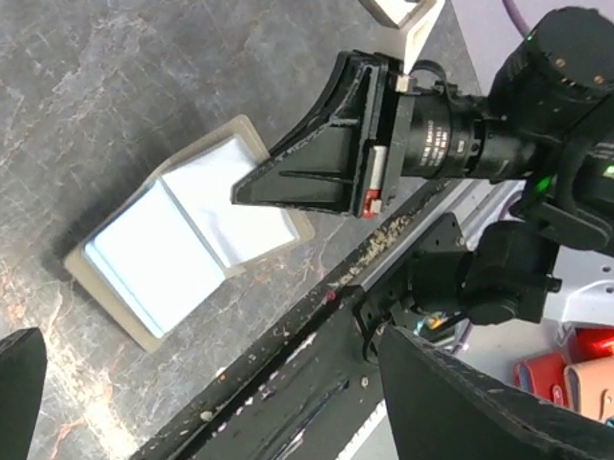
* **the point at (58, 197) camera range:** 0.374 meters
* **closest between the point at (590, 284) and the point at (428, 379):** The point at (428, 379)
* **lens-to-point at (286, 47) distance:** 0.540 meters
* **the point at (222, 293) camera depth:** 0.465 meters
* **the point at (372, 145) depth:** 0.380 meters
